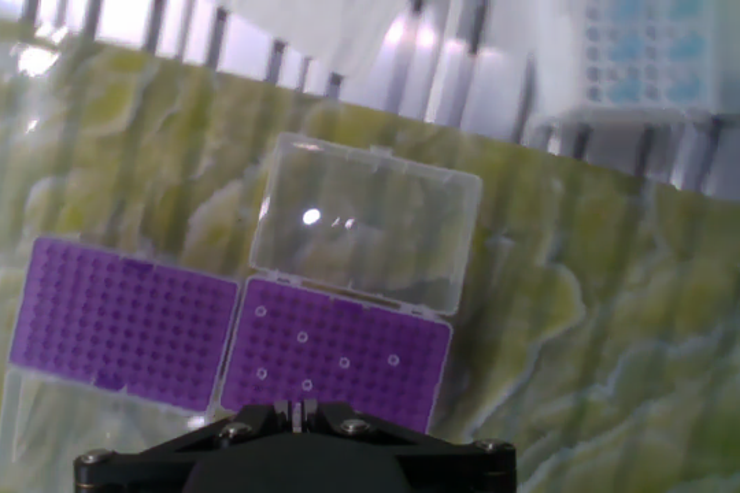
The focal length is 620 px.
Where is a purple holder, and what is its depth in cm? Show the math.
Position in the image: (125, 319)
Edge pixels: (22, 300), (222, 348)
Apparent span = √((222 - 22)² + (348 - 300)²) = 206 px
True span ≈ 12.0 cm
Distance from the camera = focal length · true span / apparent span = 620 · 12.0 / 206 = 36.1 cm
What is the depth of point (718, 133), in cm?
39.1
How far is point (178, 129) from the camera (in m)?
0.397
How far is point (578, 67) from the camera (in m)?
0.337
